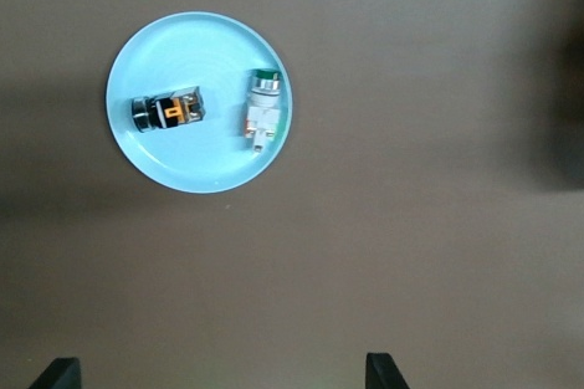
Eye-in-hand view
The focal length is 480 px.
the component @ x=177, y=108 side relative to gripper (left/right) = left
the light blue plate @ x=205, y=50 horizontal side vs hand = left
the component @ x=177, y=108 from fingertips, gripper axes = 68 mm to the left, 107 mm up, 314 mm forward
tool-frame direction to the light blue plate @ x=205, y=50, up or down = up
